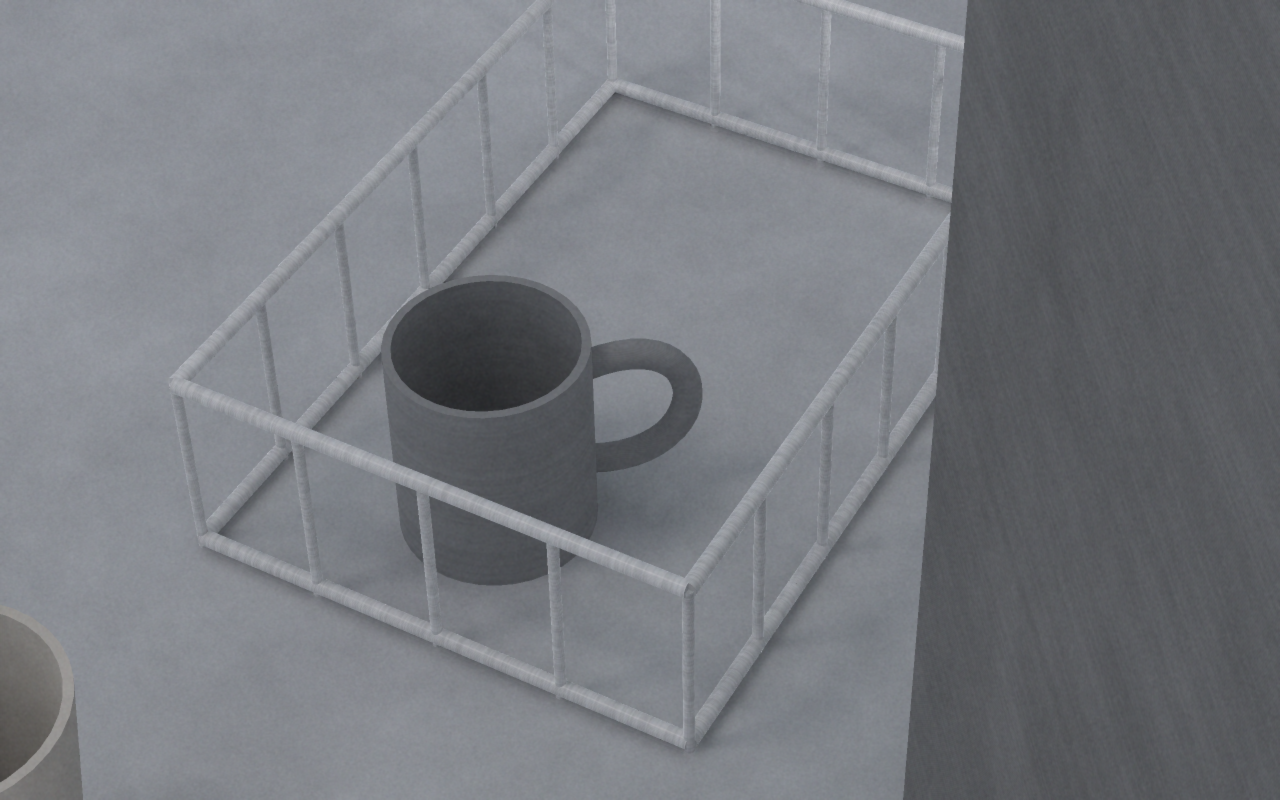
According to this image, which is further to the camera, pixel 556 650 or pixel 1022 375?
pixel 556 650

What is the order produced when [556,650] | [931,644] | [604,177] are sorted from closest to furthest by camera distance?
[931,644] < [556,650] < [604,177]

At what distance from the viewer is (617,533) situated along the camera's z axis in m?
0.92

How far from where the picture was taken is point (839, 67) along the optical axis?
109.9 cm

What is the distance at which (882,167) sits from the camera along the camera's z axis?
1044 mm

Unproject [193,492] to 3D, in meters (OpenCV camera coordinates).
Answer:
(-0.146, 0.030, 0.898)

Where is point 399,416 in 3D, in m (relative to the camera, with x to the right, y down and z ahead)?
(-0.076, 0.005, 0.868)

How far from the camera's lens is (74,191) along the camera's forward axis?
1051mm

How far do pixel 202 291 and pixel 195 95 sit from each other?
0.12 m

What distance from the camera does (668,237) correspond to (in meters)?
1.03

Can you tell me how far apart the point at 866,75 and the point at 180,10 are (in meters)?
0.28

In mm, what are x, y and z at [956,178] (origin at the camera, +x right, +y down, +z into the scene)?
(73, -51, 639)

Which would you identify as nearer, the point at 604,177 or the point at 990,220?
the point at 990,220

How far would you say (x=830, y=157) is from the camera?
1.05 meters

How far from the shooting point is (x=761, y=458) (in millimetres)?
942

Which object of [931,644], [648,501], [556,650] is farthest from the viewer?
[648,501]

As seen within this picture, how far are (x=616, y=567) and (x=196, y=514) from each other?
0.560ft

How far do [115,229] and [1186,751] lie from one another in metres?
0.63

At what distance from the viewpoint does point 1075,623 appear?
56.6cm

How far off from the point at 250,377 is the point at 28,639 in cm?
23.4

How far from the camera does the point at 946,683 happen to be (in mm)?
718

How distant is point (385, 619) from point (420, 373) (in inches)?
3.25
